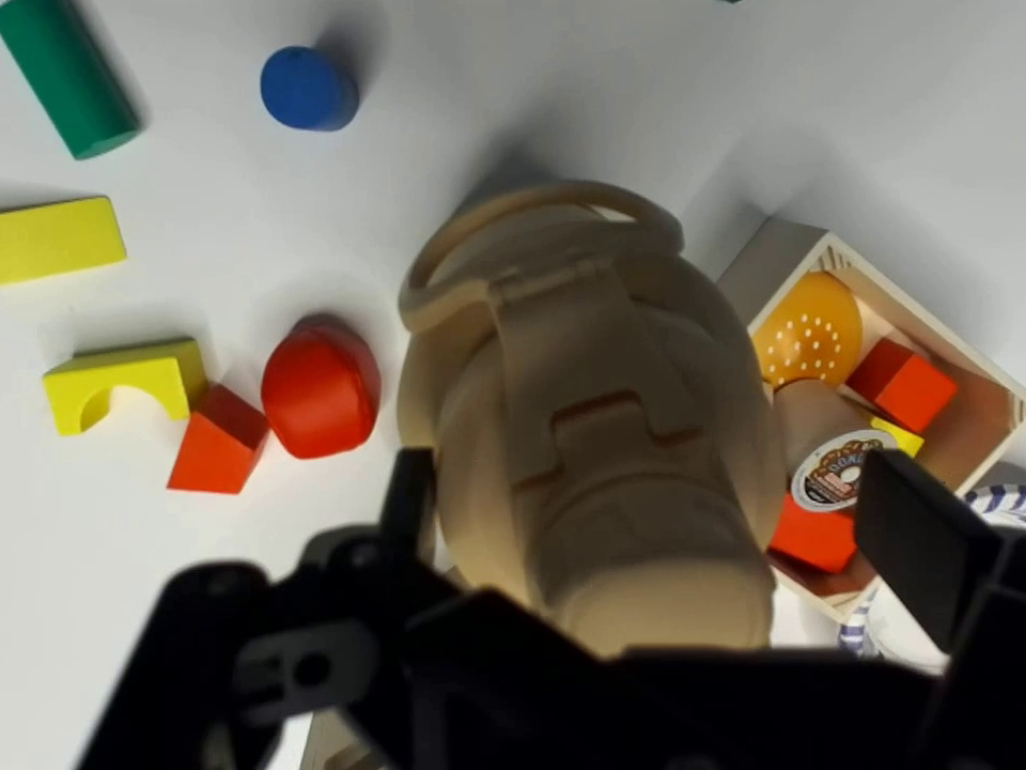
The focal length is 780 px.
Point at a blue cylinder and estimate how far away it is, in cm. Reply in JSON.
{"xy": [311, 99], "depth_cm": 30.7}
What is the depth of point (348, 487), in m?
0.420
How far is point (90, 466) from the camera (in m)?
0.414
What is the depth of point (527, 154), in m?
0.373
